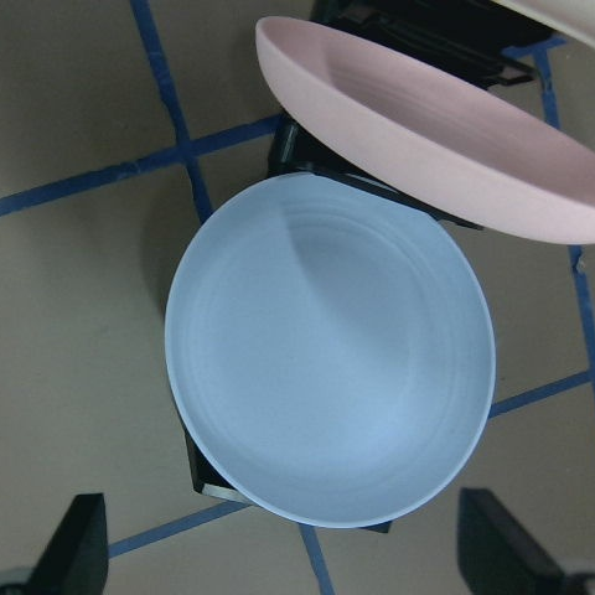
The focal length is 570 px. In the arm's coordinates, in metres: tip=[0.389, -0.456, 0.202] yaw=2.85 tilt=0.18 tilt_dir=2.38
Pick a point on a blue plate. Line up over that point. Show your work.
Blue plate: at (329, 371)
Where the gripper would land: (203, 338)
Error right in the picture ≈ 0.078 m
Error up in the picture ≈ -0.025 m
Picture right, in the arm's axes = (cos(yaw), sin(yaw)) = (cos(2.85), sin(2.85)) = (-0.958, 0.287)
Picture up, in the arm's axes = (-sin(yaw), cos(yaw)) = (-0.287, -0.958)
Move = error right × picture right + error up × picture up = 0.078 × (-0.958, 0.287) + (-0.025) × (-0.287, -0.958) = (-0.068, 0.046) m
Goal = tip + move = (0.389, -0.456) + (-0.068, 0.046) = (0.321, -0.410) m
Distance to move = √((-0.068)² + 0.046²) = 0.082 m
Lined up to begin with (within 0.02 m)? 0.082 ≥ 0.02, so no
